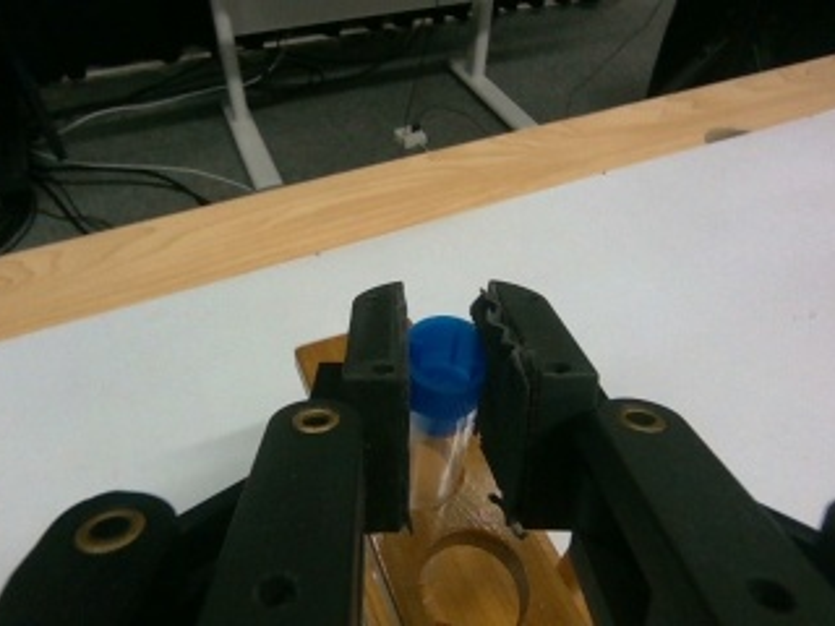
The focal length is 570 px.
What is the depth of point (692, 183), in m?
0.369
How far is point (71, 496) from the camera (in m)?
0.220
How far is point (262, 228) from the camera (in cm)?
36.5
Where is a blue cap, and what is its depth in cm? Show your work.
Position in the image: (447, 348)
Edge pixels: (447, 316), (447, 434)
Size in pixels = 434 - 316 = 118 px
Actual size ≈ 2.0 cm
Depth = focal length * actual size / size in pixels = 570 * 2.0 / 118 = 9.7 cm
